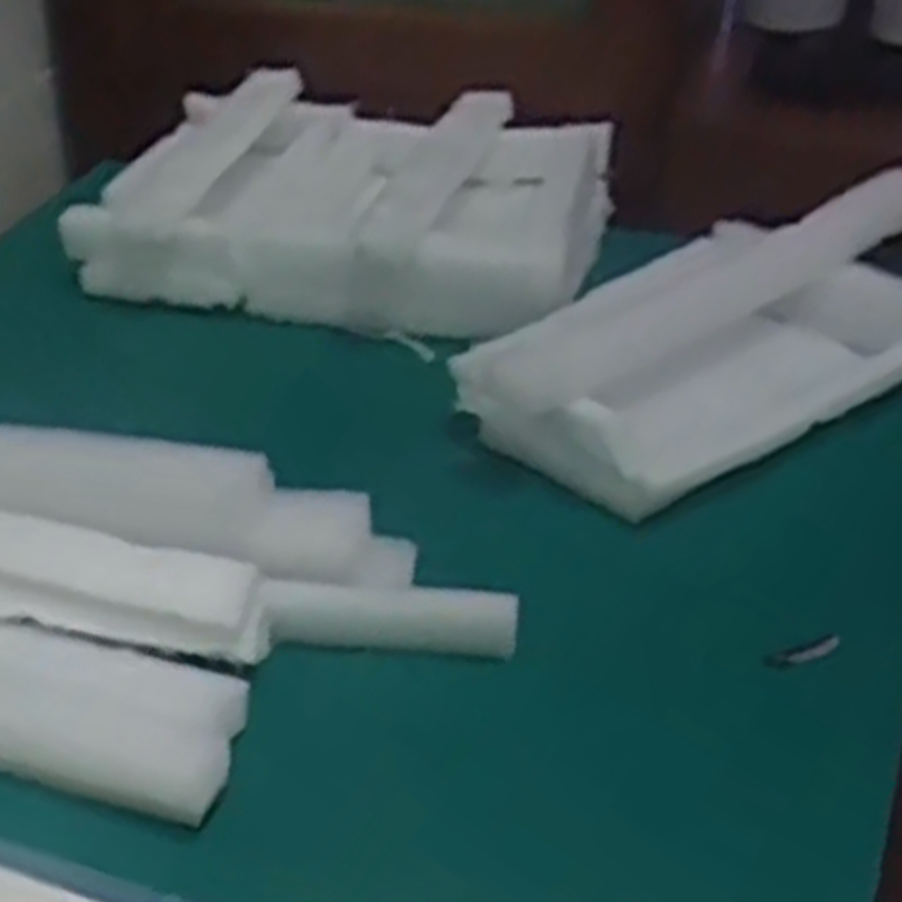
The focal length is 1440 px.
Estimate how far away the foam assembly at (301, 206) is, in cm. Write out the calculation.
Endpoints: (64, 210), (593, 265)
Real size ≈ 32.2 cm
Apparent size = sqrt((593 - 64)^2 + (265 - 210)^2) = 532 px
Distance from the camera = focal length * real size / apparent size = 1440 * 32.2 / 532 = 87.2 cm
